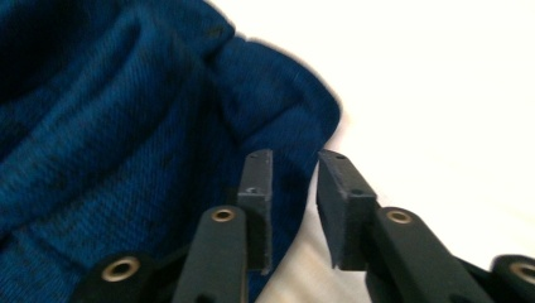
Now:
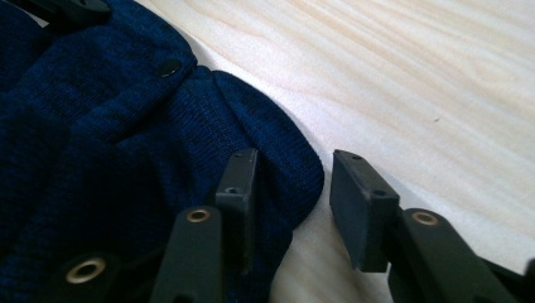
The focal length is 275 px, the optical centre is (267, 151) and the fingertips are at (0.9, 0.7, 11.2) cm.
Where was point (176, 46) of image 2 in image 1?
[217, 17]
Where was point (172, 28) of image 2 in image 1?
[210, 5]
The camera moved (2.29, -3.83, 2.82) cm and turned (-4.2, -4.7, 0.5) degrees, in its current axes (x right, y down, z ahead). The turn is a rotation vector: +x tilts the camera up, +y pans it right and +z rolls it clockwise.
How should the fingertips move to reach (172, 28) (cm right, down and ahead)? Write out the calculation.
Same point in image 1: (210, 5)
Lens distortion: small
Corrected for the turn = (210, 5) rotated by (4.2, 4.7, -0.5) degrees = (230, -19)
Disparity in x = 230 − 172 = 58 px
Pixels from centre = 230 − 267 = -37 px
Depth = (focal length × move right − pixels from centre × move ahead) / disparity = (275 × 2.29 − (-37) × 2.82) / 58 = (629.75 − (-104.34)) / 58 = 734.09 / 58 = 12.7 cm
Right of the camera = (x − centre x) × depth / focal length = (172 − 267) × 12.7 / 275 = -4.4 cm
Down from the camera = (y − centre y) × depth / focal length = (28 − 151) × 12.7 / 275 = -5.7 cm
Offset = (right, down, depth) − fingertips = (-4.4, -5.7, 12.7) − (0.9, 0.7, 11.2) = (-5.3, -6.4, 1.5) cm
Would closing now pinch that exact spot? no
